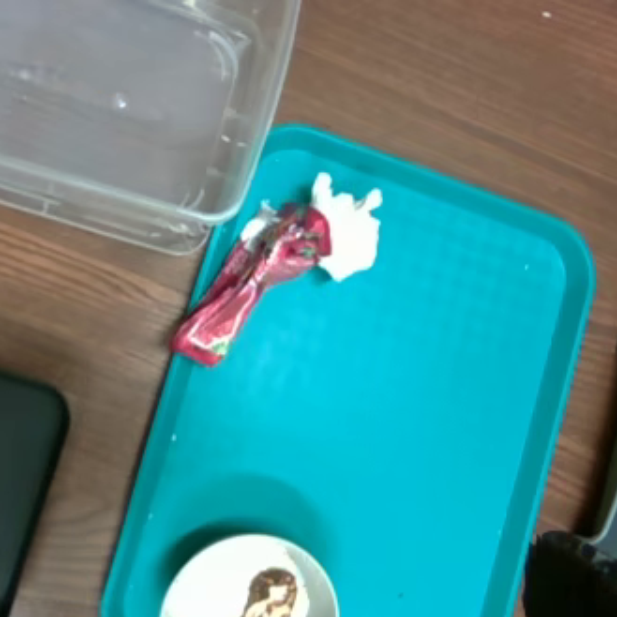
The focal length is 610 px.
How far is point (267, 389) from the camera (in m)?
0.46
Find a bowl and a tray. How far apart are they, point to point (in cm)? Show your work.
Bowl: pixel (205, 601), depth ≈ 42.7 cm
Tray: pixel (359, 439), depth ≈ 46.6 cm
Gap across the image ≈ 15.8 cm
Depth gap = 46.6 − 42.7 = 3.9 cm
Straight-line distance = √(gap across the image² + depth gap²) = √(15.8² + 3.9²) = 16.3 cm
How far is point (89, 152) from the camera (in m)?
0.44
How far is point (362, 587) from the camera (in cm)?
46.2
